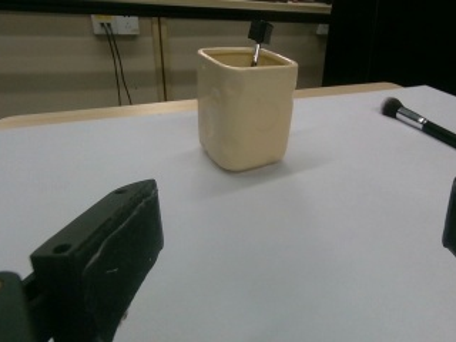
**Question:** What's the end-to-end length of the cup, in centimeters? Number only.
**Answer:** 13.3

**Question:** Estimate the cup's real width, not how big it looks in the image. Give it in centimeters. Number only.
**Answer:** 9.4

